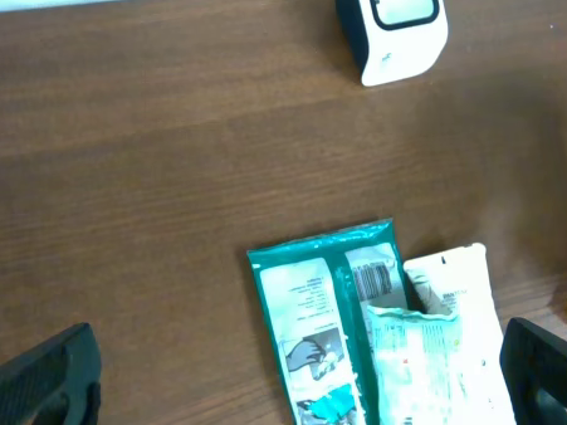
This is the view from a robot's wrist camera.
The approach-axis offset between the TCP and the barcode located at (372, 279) is 23.4 cm.
From the end effector fingertips to the green-and-white plastic packet located at (324, 274) it is 27.1 cm.
Compared with the fingertips, the barcode located at (372, 279) sits off to the side by 6.4 cm to the right.
